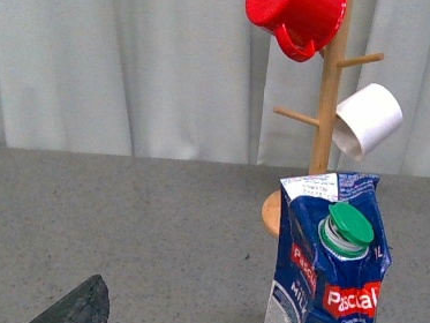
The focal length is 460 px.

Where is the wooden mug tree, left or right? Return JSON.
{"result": "right"}
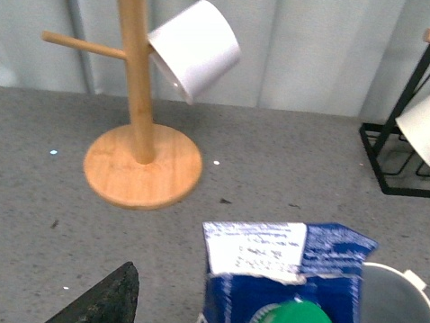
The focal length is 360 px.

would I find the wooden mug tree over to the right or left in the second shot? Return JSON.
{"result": "left"}
